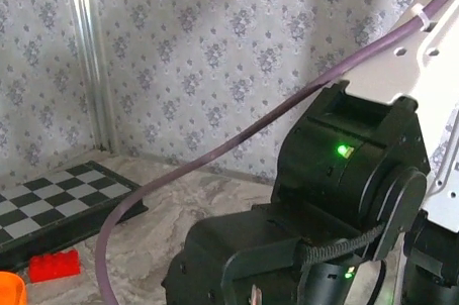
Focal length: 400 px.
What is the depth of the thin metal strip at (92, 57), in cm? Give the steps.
True span ≈ 5.5 cm
Endpoints: (80, 59), (104, 56)
Apparent span = sqrt((104 - 80)^2 + (59 - 56)^2) = 24 px
Distance from the camera = focal length * true span / apparent span = 400 * 5.5 / 24 = 91.7 cm
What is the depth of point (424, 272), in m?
0.46
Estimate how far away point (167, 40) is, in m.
0.84
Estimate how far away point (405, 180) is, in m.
0.21
